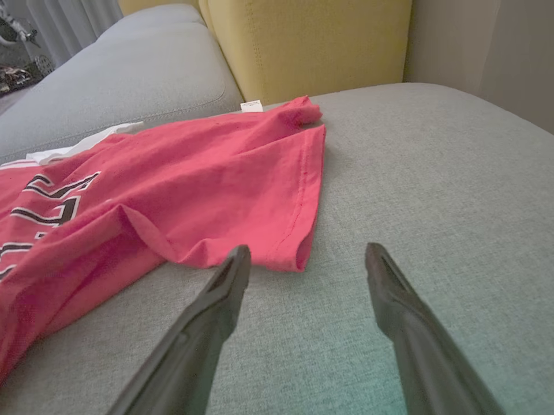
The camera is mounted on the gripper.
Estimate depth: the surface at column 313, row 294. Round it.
Maybe 0.16 m.
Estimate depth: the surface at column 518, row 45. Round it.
Maybe 0.40 m.
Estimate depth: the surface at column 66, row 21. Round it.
Maybe 2.95 m.
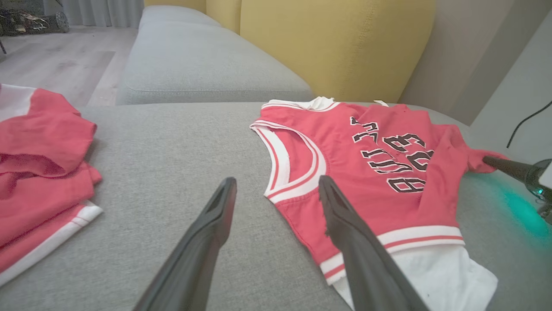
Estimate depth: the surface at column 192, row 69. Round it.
Maybe 0.56 m.
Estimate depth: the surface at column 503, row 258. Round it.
Maybe 0.21 m.
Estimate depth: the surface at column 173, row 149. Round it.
Maybe 0.25 m.
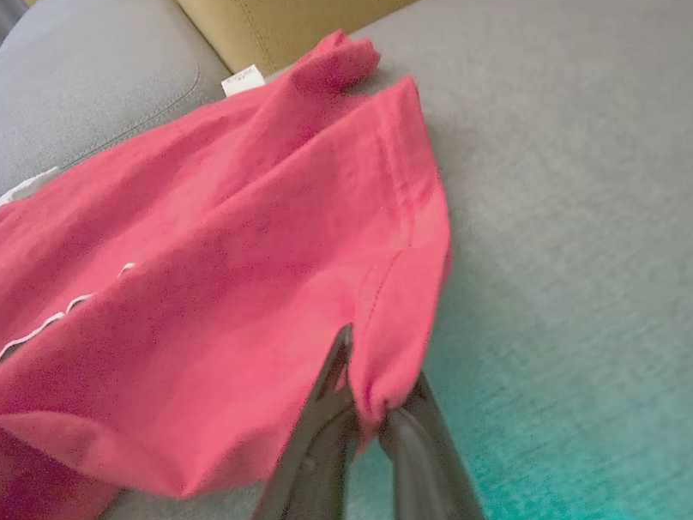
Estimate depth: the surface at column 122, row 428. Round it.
Maybe 0.12 m.
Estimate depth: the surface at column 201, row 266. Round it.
Maybe 0.14 m.
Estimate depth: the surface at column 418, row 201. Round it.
Maybe 0.14 m.
